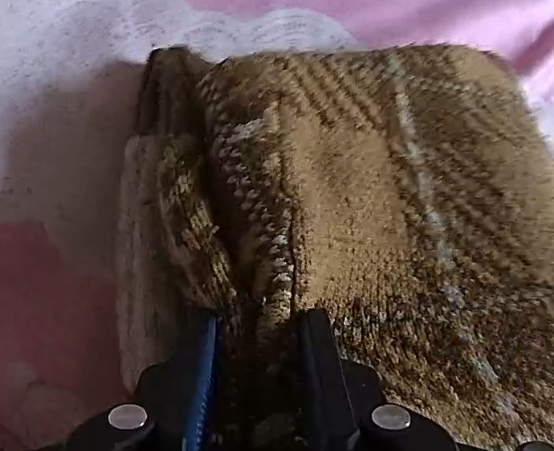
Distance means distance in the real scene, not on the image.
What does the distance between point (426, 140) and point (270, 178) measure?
67 mm

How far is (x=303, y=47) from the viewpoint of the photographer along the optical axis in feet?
0.738

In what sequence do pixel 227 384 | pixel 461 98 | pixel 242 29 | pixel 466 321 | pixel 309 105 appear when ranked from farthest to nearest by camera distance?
pixel 242 29
pixel 461 98
pixel 309 105
pixel 466 321
pixel 227 384

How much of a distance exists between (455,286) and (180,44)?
14.6cm

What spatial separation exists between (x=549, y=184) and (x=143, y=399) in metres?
0.170

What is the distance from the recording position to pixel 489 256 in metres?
0.146

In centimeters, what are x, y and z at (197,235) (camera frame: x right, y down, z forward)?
(-2.1, 0.3, 13.0)

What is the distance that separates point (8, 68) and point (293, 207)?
0.123 metres

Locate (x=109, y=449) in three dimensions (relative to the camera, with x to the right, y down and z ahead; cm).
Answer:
(-2.5, 3.5, 6.8)

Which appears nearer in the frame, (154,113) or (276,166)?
(276,166)

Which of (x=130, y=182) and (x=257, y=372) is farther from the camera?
(x=130, y=182)

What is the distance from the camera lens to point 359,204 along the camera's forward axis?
14.4cm

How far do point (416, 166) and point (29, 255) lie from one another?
13.1 cm

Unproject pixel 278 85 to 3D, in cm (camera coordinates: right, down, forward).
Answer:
(0.1, -4.5, 15.7)

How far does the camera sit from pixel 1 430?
0.393ft

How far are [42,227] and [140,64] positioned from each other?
79 mm

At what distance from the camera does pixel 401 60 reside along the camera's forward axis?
0.633 feet

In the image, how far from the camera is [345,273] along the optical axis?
129mm

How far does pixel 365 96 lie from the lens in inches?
6.81

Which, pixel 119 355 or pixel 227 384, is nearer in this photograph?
pixel 227 384

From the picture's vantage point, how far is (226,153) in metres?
0.140

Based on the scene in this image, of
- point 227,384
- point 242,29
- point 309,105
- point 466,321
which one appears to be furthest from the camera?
point 242,29

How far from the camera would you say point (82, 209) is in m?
0.159
